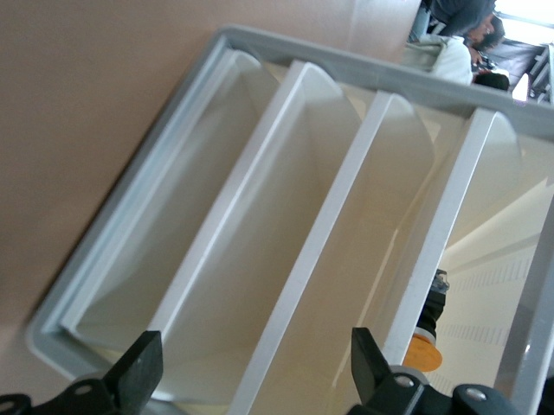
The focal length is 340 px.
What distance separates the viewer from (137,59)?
22.5cm

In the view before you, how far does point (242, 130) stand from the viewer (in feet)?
0.947

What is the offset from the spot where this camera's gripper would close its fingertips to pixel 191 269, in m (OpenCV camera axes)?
(-0.045, -0.026, 0.047)

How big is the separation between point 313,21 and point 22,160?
1.294 ft

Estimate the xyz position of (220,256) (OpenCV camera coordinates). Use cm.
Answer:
(-4.0, 3.1, 22.9)

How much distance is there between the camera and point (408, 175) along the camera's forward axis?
30.3 cm

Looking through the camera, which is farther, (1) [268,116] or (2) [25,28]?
(1) [268,116]

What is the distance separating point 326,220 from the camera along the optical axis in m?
0.208

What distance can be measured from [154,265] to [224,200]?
0.091 m

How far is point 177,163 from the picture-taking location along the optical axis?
0.851 feet

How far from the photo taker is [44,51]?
0.173 metres

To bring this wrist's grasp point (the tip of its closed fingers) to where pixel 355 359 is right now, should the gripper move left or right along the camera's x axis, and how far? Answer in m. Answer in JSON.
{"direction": "right", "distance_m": 0.043}

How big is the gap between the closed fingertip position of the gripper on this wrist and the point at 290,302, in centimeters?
3.9

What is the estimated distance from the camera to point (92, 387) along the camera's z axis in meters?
0.105

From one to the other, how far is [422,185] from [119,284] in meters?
0.269

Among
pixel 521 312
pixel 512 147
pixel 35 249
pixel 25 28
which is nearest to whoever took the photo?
pixel 25 28

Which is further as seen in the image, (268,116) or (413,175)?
(413,175)

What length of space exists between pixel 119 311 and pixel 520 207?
0.341 meters

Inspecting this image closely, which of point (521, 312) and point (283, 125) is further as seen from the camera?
point (283, 125)

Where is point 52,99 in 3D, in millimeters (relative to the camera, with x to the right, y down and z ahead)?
(-127, -62, 186)

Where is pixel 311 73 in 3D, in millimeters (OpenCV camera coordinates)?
(23, -99, 241)

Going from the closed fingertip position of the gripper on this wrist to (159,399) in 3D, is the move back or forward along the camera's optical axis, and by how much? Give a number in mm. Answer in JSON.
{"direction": "forward", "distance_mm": 37}

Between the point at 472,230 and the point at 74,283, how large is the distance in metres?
0.395

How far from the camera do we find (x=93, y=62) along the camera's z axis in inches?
7.81

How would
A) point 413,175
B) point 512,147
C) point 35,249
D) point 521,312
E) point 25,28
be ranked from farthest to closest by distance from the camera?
point 413,175, point 512,147, point 35,249, point 521,312, point 25,28

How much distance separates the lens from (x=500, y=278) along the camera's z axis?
28.8cm

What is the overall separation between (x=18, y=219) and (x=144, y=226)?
77 mm
